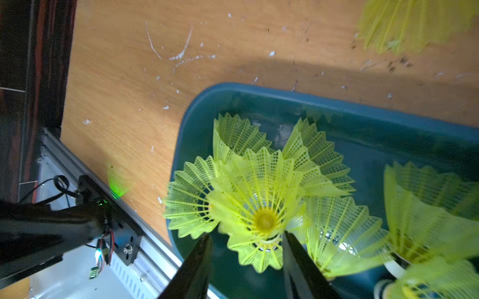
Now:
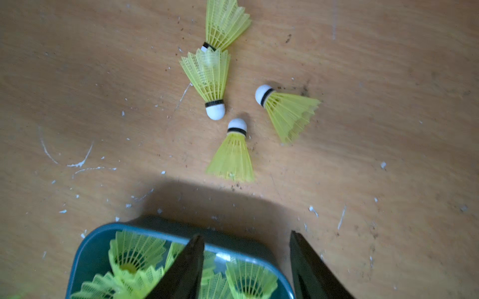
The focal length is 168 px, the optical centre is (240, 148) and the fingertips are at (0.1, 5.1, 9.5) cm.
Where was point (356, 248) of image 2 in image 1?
out of view
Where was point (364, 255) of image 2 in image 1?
out of view
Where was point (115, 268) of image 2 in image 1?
[218, 147]
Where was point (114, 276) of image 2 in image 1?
[215, 161]
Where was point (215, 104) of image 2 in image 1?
out of view
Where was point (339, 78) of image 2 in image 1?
out of view
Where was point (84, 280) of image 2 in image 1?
[186, 160]
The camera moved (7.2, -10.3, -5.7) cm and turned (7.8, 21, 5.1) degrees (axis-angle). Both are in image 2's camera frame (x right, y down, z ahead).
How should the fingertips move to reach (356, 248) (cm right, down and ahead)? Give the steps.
Same point in image 1: out of view, so can't triangulate
Estimated depth ≈ 22.2 cm
Right of the camera ≈ 15.4 cm
Down from the camera ≈ 12.4 cm
Offset = (right, down, depth) − fingertips = (15.4, 12.4, 22.2) − (0.1, 5.1, 9.5) = (15.3, 7.3, 12.7) cm
Between the fingers? no
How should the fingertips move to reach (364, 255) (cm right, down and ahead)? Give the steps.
Same point in image 1: out of view, so can't triangulate
Estimated depth ≈ 22.1 cm
Right of the camera ≈ 16.4 cm
Down from the camera ≈ 13.1 cm
Offset = (right, down, depth) − fingertips = (16.4, 13.1, 22.1) − (0.1, 5.1, 9.5) = (16.3, 8.0, 12.6) cm
Between the fingers? no
